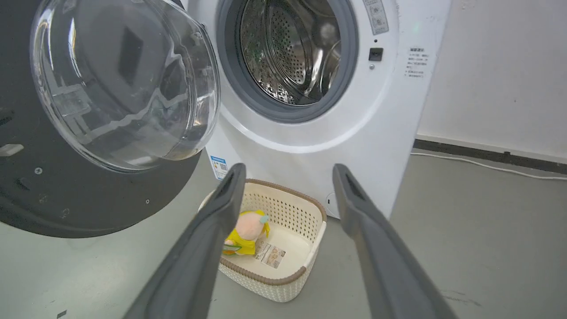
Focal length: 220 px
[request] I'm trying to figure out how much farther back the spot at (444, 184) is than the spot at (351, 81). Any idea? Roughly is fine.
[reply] about 339 millimetres
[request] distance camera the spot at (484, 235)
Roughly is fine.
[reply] about 597 millimetres
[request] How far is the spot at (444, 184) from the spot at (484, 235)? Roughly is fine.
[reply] about 222 millimetres
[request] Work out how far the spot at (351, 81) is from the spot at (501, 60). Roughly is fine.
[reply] about 650 millimetres
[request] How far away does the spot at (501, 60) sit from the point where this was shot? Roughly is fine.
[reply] about 682 millimetres
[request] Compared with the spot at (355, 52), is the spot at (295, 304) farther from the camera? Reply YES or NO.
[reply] YES
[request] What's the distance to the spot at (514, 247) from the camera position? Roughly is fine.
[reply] about 555 millimetres
